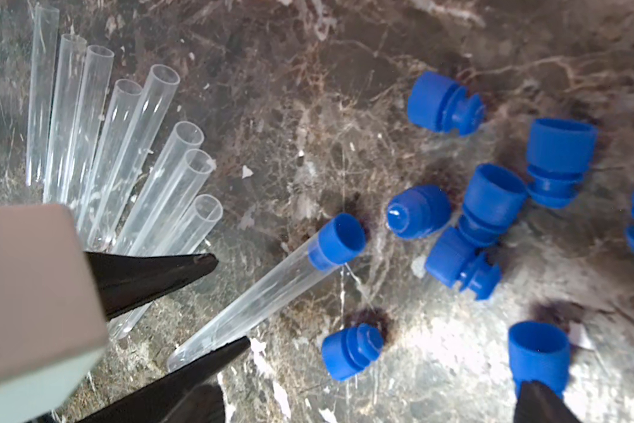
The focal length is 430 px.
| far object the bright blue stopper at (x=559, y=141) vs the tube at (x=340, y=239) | tube |
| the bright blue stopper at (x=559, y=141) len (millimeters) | 21 |
